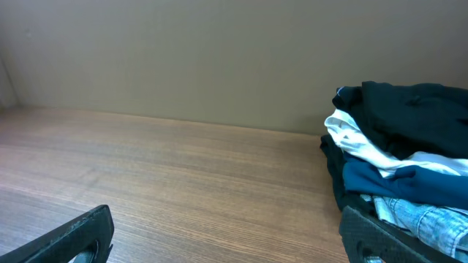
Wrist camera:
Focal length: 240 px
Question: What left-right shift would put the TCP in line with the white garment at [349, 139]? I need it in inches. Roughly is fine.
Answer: Right: 7 inches.

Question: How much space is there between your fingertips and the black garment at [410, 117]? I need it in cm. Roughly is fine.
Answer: ~33 centimeters.

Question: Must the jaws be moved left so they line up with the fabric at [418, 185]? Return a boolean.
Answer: False

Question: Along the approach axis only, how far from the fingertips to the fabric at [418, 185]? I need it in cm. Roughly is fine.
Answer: ~16 centimeters.

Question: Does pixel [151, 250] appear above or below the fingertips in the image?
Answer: Below.

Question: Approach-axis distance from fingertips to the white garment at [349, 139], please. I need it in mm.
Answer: ~266 millimeters.

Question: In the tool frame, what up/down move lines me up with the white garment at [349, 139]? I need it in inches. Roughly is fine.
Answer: Down: 4 inches.

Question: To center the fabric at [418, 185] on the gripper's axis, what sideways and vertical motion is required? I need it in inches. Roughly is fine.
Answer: Right: 9 inches, then down: 4 inches.

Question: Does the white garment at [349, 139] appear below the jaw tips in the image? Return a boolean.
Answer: False.

